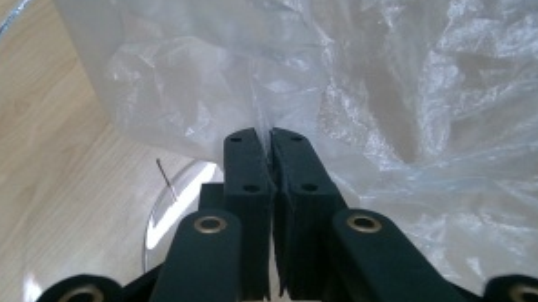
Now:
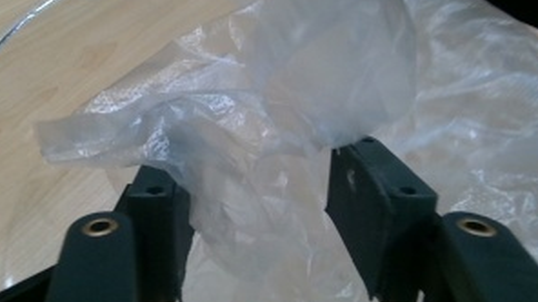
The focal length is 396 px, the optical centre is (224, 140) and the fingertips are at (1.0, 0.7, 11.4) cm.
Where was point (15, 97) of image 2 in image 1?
[38, 71]
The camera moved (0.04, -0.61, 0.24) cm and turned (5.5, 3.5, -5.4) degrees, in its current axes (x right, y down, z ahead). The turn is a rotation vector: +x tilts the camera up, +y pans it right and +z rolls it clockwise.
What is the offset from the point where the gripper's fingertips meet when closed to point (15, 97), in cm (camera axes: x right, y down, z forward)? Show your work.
Same point in image 1: (38, 71)
Lens distortion: small
Corrected for the turn = (38, 71) rotated by (-5.5, -3.5, 5.4) degrees = (16, 90)
Disparity in y = 90 - 97 = -7 px, too small to triangulate
Depth by eye ~ 30.3 cm
Right of the camera ~ -16.1 cm
Down from the camera ~ -3.4 cm
Offset = (right, down, depth) - fingertips = (-16.1, -3.4, 30.3) - (1.0, 0.7, 11.4) = (-17.1, -4.1, 18.9) cm
Between the fingers? no
